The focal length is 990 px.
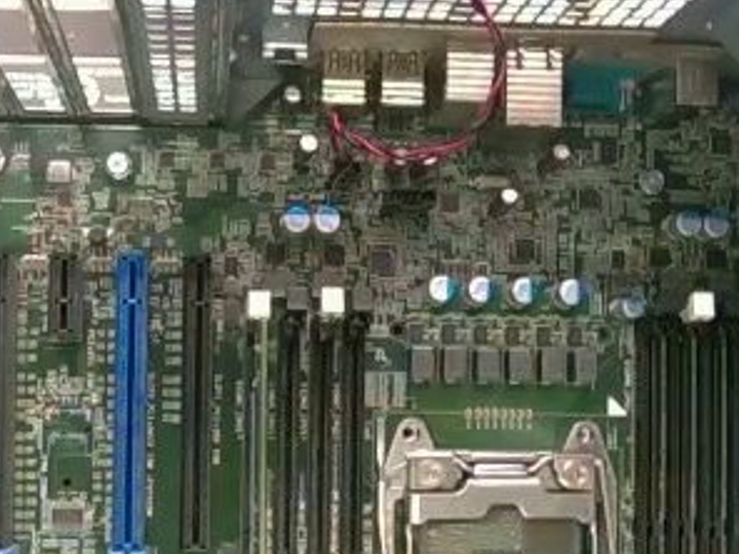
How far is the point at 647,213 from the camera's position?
337 millimetres

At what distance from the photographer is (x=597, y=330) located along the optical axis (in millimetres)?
327

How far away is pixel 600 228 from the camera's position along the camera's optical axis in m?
0.333

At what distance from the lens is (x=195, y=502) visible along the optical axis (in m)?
0.295

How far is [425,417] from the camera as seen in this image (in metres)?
0.314

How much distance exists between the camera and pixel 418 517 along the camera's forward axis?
301 mm

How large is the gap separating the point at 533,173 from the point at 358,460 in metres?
0.108

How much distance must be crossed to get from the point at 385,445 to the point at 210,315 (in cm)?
6.8

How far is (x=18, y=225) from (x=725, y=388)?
0.231 metres

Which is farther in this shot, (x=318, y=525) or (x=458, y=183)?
(x=458, y=183)

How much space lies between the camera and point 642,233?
335 mm

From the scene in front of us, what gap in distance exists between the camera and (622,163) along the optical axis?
1.108 feet

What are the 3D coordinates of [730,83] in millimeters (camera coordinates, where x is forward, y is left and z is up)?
(348, -117, 62)

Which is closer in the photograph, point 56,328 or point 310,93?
point 56,328

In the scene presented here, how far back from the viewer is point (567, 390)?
32.3 centimetres

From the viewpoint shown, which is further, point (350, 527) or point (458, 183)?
point (458, 183)

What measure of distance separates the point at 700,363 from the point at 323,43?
156mm

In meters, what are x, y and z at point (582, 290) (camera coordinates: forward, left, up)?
(0.326, -0.067, -0.005)

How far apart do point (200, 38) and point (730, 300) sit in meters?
0.180

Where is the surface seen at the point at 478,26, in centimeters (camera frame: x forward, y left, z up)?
(29.7, -3.0, 7.1)

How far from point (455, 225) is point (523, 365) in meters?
0.050
